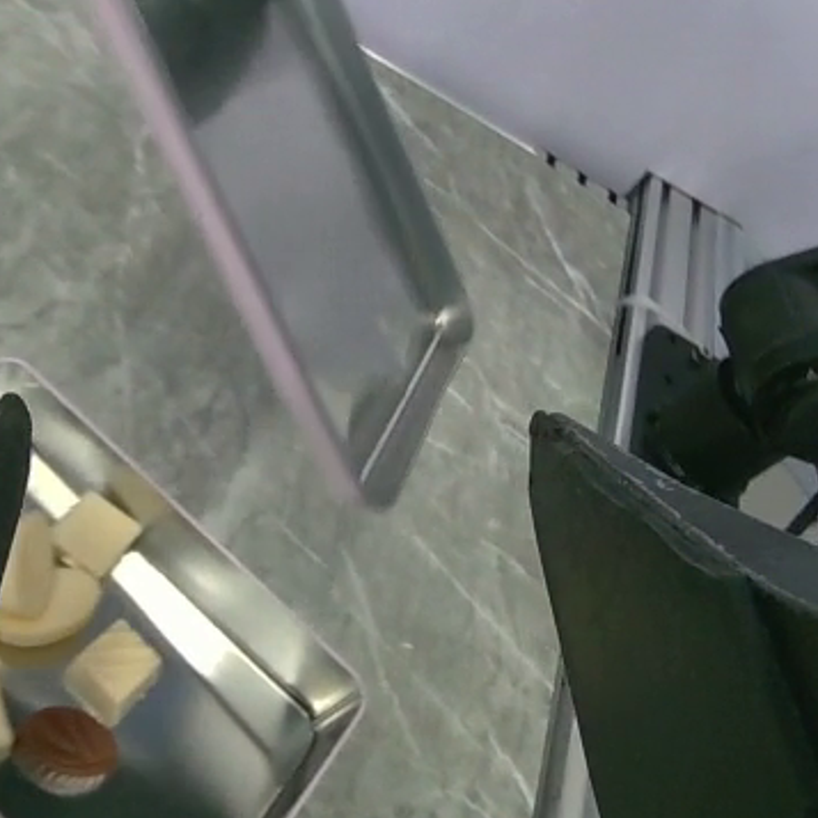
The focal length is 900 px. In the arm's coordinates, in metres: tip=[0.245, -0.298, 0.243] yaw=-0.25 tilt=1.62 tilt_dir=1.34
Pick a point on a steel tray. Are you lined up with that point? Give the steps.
Steel tray: at (234, 42)
Going straight down, the gripper lands at: (61, 783)
Gap right in the picture ~ -0.011 m (as if seen from straight overhead; perspective puts the point's pixel right of the landing spot)
Gap up in the picture ~ 0.149 m
Picture right, in the arm's axes = (cos(yaw), sin(yaw)) = (cos(-0.25), sin(-0.25)) = (0.969, -0.247)
Picture up, in the arm's axes = (-sin(yaw), cos(yaw)) = (0.247, 0.969)
Move = gap right * picture right + gap up * picture up = -0.011 * (0.969, -0.247) + 0.149 * (0.247, 0.969) = (0.026, 0.147) m
Target = tip + move = (0.245, -0.298) + (0.026, 0.147) = (0.271, -0.151) m
Length of the move = sqrt(0.026**2 + 0.147**2) = 0.149 m
Lined up (within 0.02 m)? 0.149 >= 0.02, so no
